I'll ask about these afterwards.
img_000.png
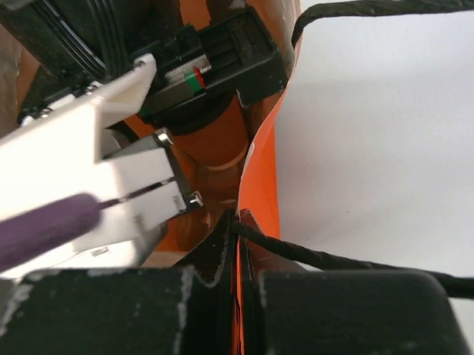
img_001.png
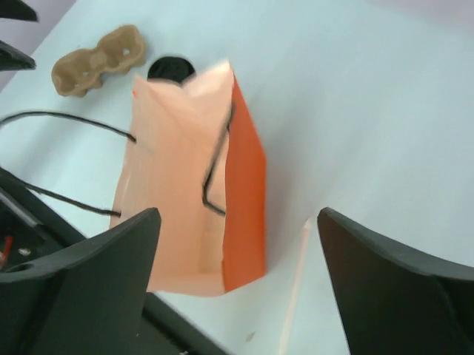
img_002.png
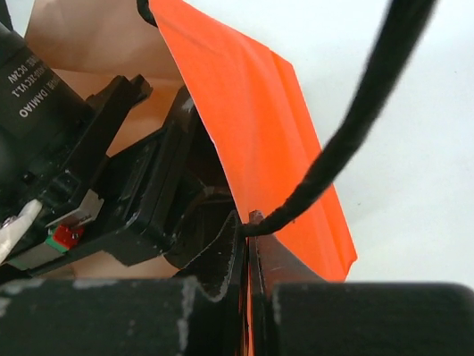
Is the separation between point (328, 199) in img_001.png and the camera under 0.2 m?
no
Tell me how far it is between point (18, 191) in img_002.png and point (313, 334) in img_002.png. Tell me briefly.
Roughly 0.133 m.
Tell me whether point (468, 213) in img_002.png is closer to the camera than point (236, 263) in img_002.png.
no
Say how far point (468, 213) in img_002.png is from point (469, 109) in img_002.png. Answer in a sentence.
My estimate is 0.156 m.
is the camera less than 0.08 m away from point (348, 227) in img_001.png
no
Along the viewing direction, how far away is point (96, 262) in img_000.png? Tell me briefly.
Maybe 0.084 m.
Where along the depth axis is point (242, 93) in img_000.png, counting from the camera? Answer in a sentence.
It's 0.130 m away.
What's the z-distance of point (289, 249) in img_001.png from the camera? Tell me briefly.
0.483 m, roughly.
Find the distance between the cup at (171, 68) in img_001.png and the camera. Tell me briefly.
Depth: 0.504 m.
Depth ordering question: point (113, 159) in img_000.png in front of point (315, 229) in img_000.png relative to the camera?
yes
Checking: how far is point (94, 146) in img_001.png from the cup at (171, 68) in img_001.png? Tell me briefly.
About 0.246 m, straight-line.
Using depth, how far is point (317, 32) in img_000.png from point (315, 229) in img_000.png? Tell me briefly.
Straight line: 0.266 m.
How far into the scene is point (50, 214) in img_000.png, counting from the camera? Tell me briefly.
Close to 0.081 m.
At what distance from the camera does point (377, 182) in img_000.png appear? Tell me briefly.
Approximately 0.374 m.
